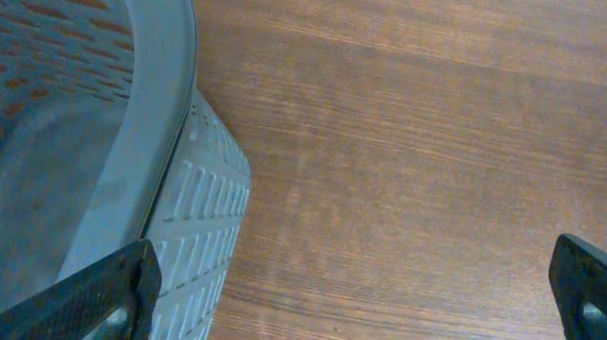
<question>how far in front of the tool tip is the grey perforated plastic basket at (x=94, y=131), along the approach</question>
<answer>Estimated 26.7 centimetres.</answer>
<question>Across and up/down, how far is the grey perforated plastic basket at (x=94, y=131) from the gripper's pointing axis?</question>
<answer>The gripper should go 25.4 centimetres left and 10.6 centimetres down.</answer>
